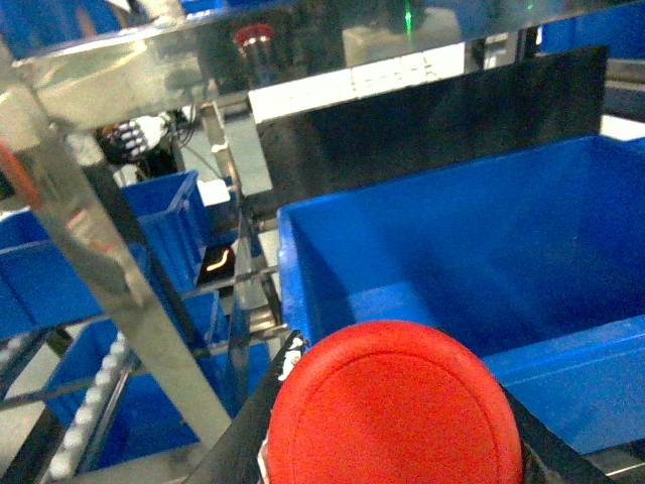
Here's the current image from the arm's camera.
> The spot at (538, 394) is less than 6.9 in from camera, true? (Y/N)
N
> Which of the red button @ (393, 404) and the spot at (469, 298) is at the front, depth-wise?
The red button @ (393, 404)
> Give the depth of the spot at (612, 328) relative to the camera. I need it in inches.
10.7 in
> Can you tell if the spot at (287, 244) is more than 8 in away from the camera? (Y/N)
Y
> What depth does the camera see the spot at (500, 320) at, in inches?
20.7 in
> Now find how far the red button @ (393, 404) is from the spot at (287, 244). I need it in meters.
0.405 m
